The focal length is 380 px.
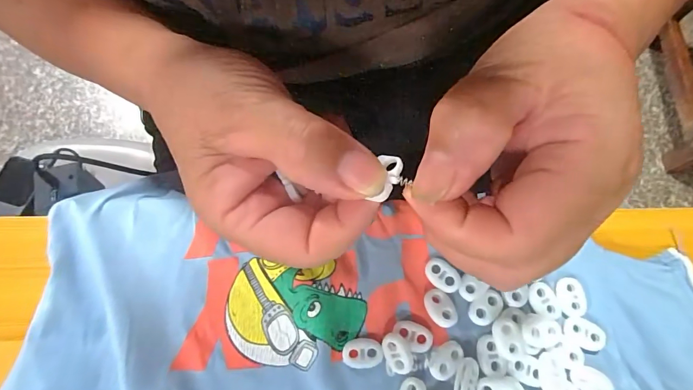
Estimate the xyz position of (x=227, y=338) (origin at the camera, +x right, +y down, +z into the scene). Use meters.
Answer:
(-0.068, 0.082, 0.217)

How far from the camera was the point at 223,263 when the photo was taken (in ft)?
0.747

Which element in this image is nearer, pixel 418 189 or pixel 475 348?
pixel 418 189

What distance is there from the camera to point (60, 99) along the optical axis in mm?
883

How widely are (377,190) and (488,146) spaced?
0.037m

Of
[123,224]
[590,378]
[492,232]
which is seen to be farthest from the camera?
[123,224]

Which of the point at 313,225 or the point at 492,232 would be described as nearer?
the point at 492,232

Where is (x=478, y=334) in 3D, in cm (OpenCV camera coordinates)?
(7.5, 8.0, 21.5)

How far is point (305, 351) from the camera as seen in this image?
0.211 m

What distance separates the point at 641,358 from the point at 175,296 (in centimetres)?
26.7

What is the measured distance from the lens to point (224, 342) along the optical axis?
21.6 cm

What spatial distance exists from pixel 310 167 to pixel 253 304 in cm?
13.1

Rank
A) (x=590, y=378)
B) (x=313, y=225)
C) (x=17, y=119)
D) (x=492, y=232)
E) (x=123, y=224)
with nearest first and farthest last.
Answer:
1. (x=492, y=232)
2. (x=313, y=225)
3. (x=590, y=378)
4. (x=123, y=224)
5. (x=17, y=119)

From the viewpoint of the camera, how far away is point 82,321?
215mm

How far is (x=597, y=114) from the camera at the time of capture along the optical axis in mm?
111

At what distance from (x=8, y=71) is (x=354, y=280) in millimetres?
1107

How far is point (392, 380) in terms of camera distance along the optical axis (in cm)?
20.9

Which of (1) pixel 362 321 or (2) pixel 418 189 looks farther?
(1) pixel 362 321

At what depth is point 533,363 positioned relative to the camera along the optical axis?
207 mm

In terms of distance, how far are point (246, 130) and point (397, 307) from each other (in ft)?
0.466

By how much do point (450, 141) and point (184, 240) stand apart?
0.181m

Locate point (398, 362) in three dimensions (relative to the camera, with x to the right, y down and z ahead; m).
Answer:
(0.028, 0.091, 0.206)

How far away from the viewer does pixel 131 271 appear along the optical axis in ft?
0.737
